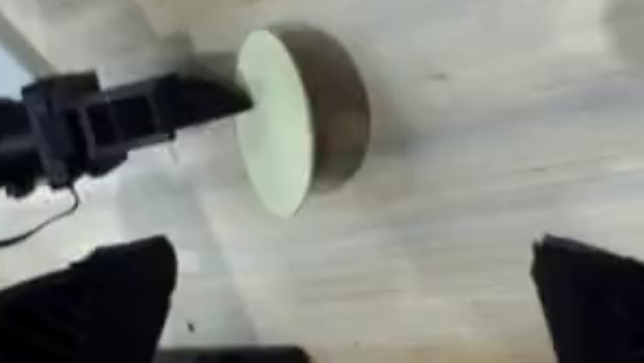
Operator: Guess how far the spot at [303, 176] is from the lens. A rough figure will do.
Robot: It's 47 centimetres away.
Operator: checking depth order, the spot at [636, 238] or the spot at [249, 180] nearer the camera?
Robot: The spot at [636, 238] is closer.
Operator: Find the distance between the spot at [552, 178] and the camera. A rough figure will do.
Robot: 43 centimetres.
Operator: How far does the spot at [132, 35] sit from the spot at [552, 178]? A rough figure will do.
Robot: That's roughly 32 centimetres.
Operator: Depth reading at the spot at [489, 160]? A rough figure will do.
Robot: 44 centimetres from the camera.
Operator: Judging from the image, how far is the spot at [489, 160] from the spot at [303, 176]? A rough figure will do.
Robot: Looks like 11 centimetres.
Operator: What is the depth value of the spot at [517, 301]? A rough figure will do.
Robot: 47 centimetres or so.
Operator: What's the distance from my viewpoint to the spot at [132, 35]? A rough figure will do.
Robot: Maybe 58 centimetres.
